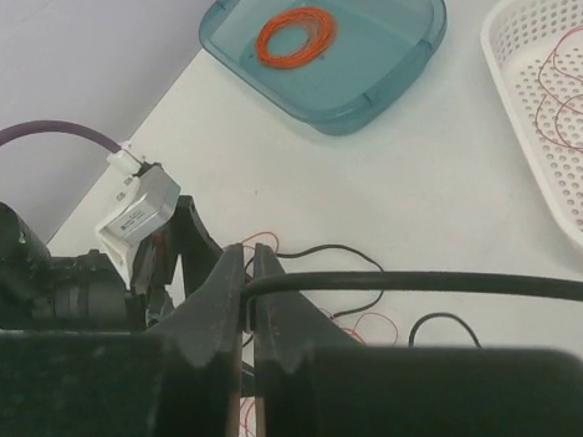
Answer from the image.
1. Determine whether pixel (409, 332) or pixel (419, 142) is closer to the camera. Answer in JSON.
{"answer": "pixel (409, 332)"}
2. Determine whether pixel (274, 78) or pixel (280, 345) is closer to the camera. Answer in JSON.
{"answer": "pixel (280, 345)"}
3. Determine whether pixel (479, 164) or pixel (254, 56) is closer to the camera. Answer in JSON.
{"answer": "pixel (479, 164)"}
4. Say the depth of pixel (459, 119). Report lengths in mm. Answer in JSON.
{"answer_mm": 630}
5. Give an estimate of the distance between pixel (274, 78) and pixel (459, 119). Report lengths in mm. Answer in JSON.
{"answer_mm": 297}
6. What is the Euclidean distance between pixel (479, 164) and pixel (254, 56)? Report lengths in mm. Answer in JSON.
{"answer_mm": 412}
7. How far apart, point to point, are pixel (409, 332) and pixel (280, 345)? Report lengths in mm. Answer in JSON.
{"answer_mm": 492}
